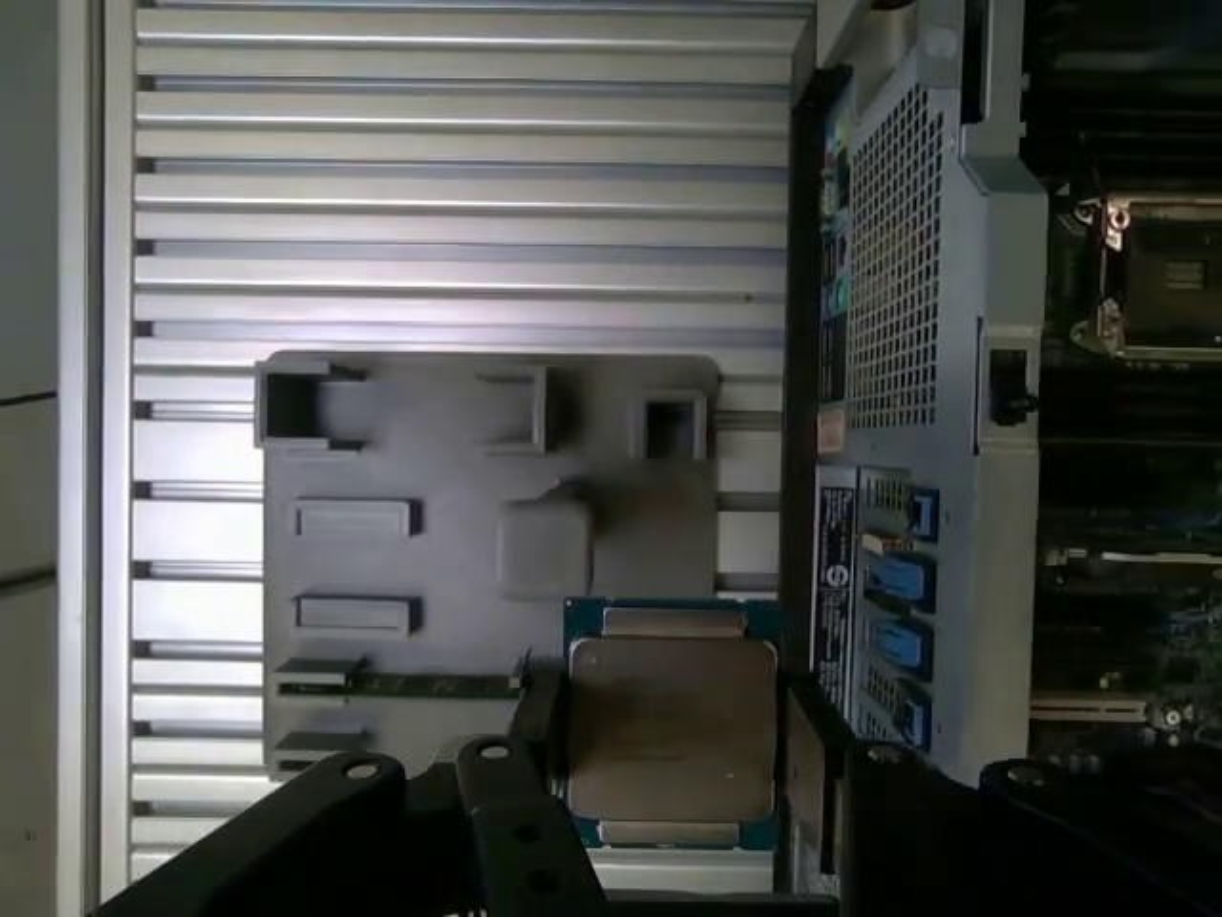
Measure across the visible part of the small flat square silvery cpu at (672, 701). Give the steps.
Actual size ~ 5.1 cm
Opposite edges: (670, 846), (674, 599)
Apparent size = sqrt((674 - 670)**2 + (846 - 599)**2) = 247 px
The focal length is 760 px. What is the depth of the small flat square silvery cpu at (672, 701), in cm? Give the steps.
Distance from the camera = focal length * actual size / apparent size = 760 * 5.1 / 247 = 15.7 cm
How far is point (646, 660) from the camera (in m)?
0.155
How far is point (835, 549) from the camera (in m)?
0.349
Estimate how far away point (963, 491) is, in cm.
20.3
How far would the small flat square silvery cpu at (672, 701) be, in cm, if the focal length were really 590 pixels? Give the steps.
Distance from the camera = focal length * actual size / apparent size = 590 * 5.1 / 247 = 12.2 cm
